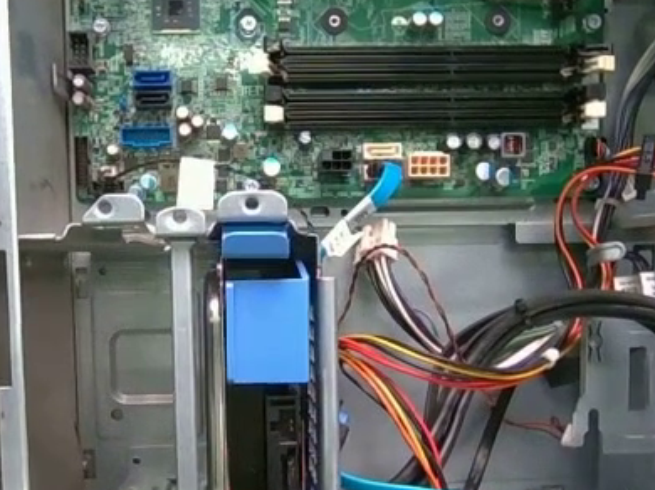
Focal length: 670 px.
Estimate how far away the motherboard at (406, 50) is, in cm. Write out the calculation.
Real size ≈ 23.7 cm
Edge pixels: (69, 50), (602, 50)
Apparent size = 602 - 69 = 533 px
Depth = focal length × real size / apparent size = 670 × 23.7 / 533 = 29.8 cm
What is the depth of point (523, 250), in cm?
32.2
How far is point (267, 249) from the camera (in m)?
0.161
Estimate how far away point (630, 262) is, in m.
0.289
